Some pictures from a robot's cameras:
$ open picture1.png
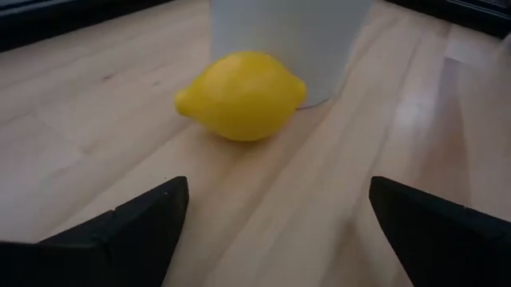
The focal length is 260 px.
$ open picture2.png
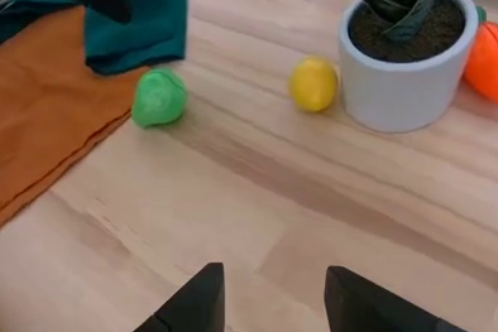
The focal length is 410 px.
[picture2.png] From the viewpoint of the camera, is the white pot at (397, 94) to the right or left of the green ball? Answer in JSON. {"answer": "right"}
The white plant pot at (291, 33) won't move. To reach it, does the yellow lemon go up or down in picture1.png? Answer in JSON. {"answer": "up"}
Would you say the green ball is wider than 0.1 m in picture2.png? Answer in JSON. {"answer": false}
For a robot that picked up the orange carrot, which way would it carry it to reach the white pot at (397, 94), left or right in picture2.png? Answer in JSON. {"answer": "left"}
